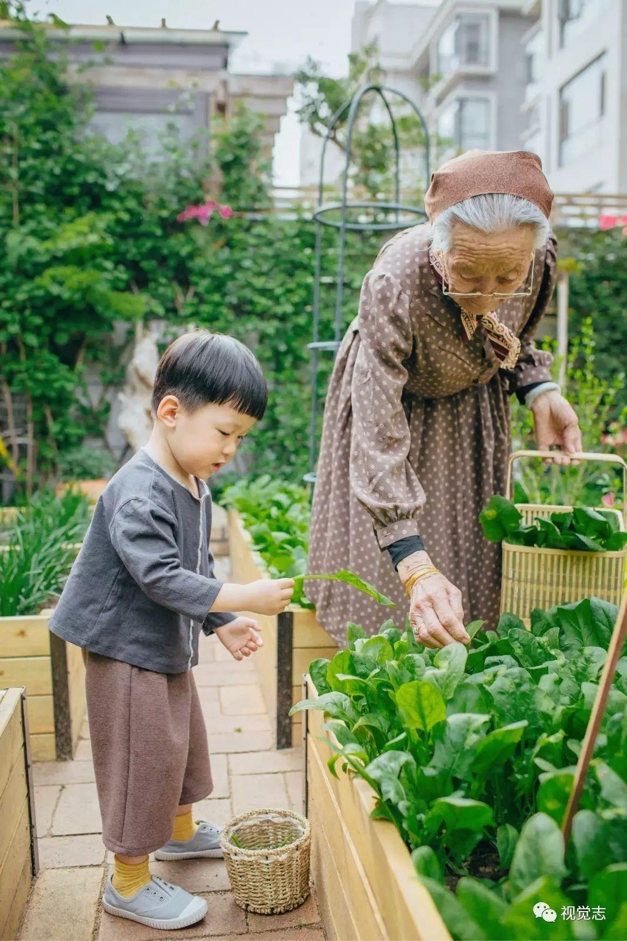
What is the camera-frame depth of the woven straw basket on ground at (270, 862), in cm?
160.7
